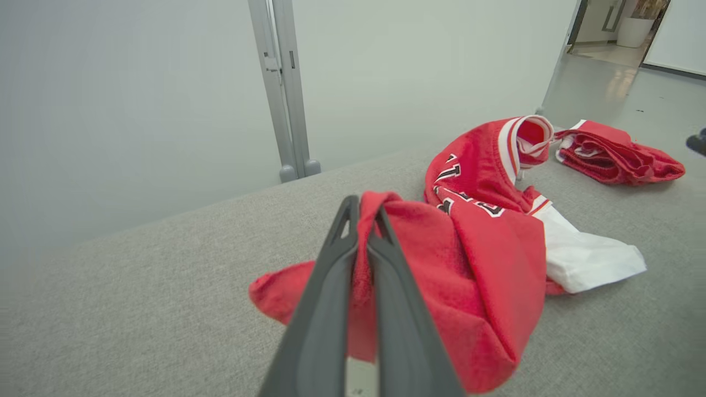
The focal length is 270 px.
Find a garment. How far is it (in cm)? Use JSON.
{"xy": [599, 152], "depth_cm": 37.3}
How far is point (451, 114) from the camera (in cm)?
86.1
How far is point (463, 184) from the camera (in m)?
0.280
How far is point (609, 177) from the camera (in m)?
0.368
